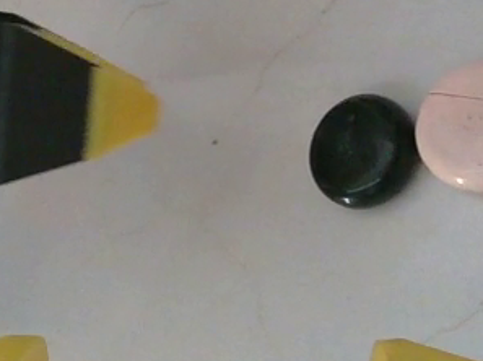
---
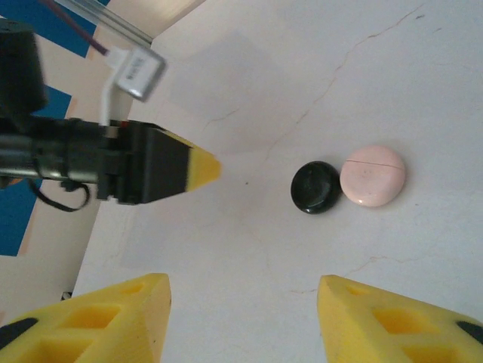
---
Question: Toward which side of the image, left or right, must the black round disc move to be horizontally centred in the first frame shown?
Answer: Left

